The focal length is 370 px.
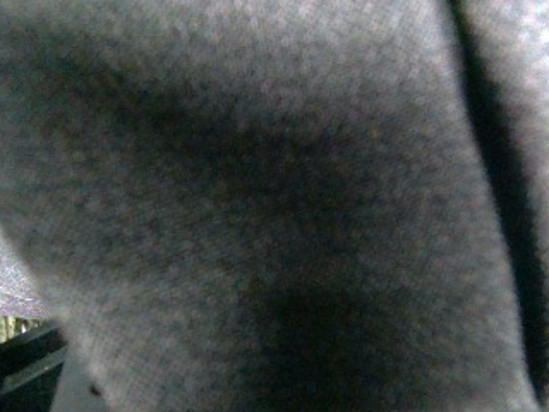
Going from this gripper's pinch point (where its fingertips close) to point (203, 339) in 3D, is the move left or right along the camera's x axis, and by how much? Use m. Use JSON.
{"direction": "left", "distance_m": 0.024}

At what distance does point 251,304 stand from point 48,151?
0.034m

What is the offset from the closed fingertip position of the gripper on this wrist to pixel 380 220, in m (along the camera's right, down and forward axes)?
(0.000, -0.006, -0.064)

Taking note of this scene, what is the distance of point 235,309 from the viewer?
0.052 meters

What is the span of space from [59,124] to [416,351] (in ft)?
0.187

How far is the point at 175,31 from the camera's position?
47 millimetres

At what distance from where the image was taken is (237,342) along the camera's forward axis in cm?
5.2

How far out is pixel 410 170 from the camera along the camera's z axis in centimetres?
4.8

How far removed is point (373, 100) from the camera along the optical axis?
0.047m

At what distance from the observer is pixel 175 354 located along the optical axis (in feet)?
0.173

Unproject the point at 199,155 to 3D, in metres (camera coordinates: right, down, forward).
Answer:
(-0.010, -0.007, 0.050)

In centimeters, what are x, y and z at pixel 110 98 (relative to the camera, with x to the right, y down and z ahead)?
(-2.1, -1.4, 5.0)

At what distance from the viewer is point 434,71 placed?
0.046 metres

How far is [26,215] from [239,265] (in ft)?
0.098

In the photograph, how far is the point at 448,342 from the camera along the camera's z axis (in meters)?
0.049

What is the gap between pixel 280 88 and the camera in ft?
0.155

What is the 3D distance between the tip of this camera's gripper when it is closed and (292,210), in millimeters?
64

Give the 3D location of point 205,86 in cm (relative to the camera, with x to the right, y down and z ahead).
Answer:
(-0.9, -1.5, 4.8)

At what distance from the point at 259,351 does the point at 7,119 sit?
46mm

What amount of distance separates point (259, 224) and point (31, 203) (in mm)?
31
